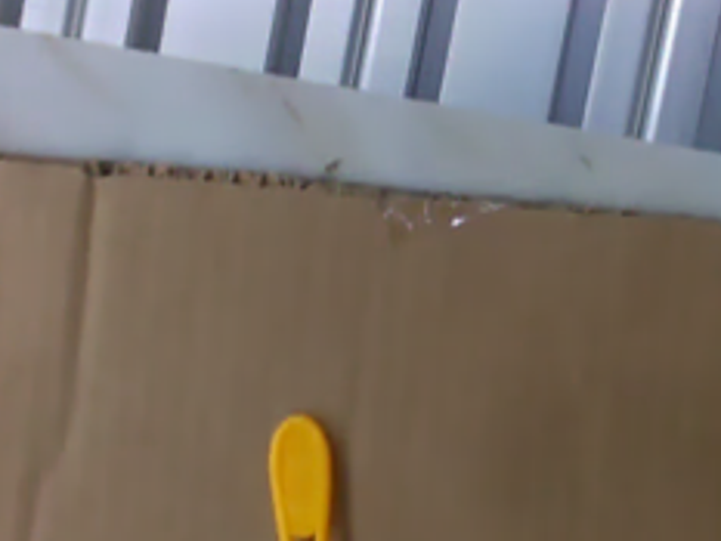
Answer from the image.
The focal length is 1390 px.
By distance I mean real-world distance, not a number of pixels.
The direct distance between point (x=617, y=149) and point (x=614, y=75) works out to 0.8 in.
Point (x=617, y=149) appears at a camera distance of 14.8 in.
From the viewpoint of this photo, point (x=499, y=452) is 14.6 in away.
From where the picture was taken, point (x=614, y=75) is about 14.9 in away.
Measured from the camera, point (x=44, y=91) is 15.5 in away.
